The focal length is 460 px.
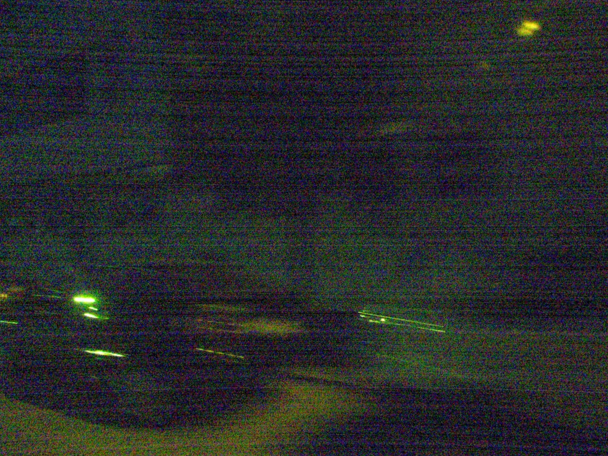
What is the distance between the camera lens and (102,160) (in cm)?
1287

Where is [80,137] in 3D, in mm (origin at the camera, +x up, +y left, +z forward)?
(2456, 6342, 13479)

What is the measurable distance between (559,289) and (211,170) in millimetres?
6571

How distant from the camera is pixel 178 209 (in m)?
12.5

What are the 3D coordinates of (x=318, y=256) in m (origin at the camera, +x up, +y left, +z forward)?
(-0.60, -0.34, 9.97)

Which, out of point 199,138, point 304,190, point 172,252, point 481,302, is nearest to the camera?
point 481,302

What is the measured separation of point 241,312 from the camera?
3976mm

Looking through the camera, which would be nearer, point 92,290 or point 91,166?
point 92,290

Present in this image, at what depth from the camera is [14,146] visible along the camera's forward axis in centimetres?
1560

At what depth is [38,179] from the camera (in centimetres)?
1473

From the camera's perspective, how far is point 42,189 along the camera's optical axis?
14940mm

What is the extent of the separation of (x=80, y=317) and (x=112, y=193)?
10.5 m

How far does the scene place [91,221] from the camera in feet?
48.3

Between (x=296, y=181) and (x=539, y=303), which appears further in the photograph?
(x=296, y=181)

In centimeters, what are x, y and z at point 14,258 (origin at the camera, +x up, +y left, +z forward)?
(-109, 1067, 1748)

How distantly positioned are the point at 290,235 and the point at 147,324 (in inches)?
258

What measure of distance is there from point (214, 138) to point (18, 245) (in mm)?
13331

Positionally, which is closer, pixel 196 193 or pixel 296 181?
pixel 296 181

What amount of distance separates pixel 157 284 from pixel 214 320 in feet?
2.38

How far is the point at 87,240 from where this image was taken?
14.8 metres

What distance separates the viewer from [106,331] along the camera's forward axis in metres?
4.27

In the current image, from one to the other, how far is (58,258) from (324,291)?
34.6 ft

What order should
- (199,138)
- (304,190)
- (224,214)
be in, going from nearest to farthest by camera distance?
(199,138) → (304,190) → (224,214)
